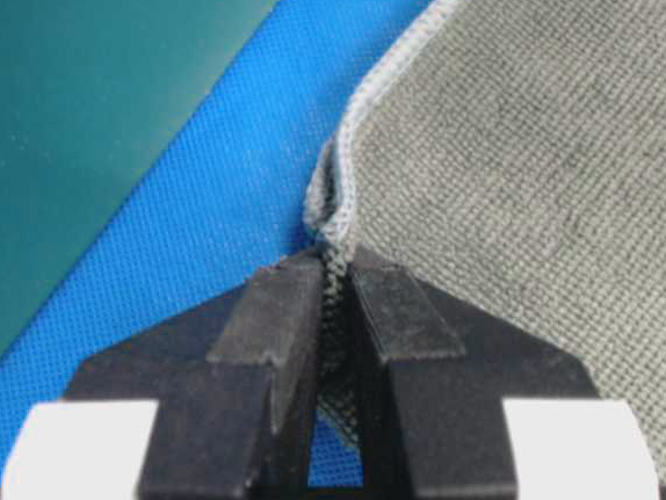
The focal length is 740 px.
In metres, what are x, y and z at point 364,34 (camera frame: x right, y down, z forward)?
(0.007, -0.049, 0.166)

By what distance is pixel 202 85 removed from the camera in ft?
0.538

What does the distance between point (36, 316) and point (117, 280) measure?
19mm

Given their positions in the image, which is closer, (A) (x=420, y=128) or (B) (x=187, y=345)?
(B) (x=187, y=345)

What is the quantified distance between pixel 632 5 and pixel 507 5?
0.028 metres

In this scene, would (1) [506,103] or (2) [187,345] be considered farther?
(1) [506,103]

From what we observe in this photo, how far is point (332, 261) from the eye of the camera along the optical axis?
0.474 feet

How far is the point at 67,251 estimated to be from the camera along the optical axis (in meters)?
0.158

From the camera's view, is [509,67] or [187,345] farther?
[509,67]

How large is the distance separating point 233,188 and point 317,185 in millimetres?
18

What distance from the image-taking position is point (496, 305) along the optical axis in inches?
6.32

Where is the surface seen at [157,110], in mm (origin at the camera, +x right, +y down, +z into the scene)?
(-39, -31, 162)

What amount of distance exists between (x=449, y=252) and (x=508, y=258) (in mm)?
13

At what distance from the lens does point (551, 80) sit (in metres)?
0.167

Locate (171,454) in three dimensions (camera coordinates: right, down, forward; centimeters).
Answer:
(-1.6, 2.0, 7.1)

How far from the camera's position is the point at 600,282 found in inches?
6.30

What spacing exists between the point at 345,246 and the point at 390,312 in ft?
0.146

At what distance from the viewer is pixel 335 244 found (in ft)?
0.479

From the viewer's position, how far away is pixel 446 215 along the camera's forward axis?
0.535ft

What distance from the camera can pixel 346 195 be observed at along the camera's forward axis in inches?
6.02
